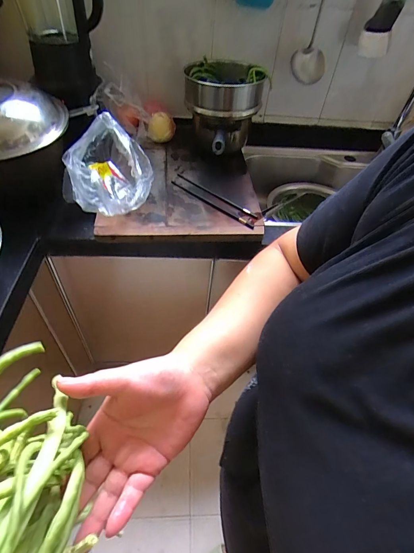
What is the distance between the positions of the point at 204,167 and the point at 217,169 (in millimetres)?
41

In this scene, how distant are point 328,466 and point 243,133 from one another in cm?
89.8

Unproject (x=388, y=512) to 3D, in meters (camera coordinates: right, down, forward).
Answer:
(0.094, 0.121, 0.159)

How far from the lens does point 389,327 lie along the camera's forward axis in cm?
18.9

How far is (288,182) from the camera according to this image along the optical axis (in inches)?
42.19

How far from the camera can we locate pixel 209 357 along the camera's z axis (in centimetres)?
28.2

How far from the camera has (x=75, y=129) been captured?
0.777 m

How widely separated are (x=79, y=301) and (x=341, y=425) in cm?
108.2

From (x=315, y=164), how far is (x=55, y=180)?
82.8cm

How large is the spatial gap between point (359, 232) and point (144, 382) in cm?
20.7

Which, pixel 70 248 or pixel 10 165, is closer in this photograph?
pixel 10 165

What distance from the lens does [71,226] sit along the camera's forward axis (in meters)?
0.712

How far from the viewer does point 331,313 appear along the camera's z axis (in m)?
0.221

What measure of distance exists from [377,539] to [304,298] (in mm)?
150

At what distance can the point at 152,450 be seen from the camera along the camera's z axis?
25.6cm

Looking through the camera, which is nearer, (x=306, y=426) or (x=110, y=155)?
(x=306, y=426)

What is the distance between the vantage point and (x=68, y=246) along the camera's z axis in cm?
71.8

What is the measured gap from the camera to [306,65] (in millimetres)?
889

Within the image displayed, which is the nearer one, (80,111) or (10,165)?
(10,165)

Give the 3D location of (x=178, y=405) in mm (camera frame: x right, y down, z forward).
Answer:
(-24, 109, 260)

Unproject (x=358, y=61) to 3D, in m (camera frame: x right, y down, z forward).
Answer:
(0.493, -0.701, 1.008)

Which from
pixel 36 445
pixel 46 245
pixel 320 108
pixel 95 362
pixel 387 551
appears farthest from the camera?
pixel 95 362

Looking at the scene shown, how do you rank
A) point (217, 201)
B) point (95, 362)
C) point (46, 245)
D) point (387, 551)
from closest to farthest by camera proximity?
point (387, 551)
point (46, 245)
point (217, 201)
point (95, 362)
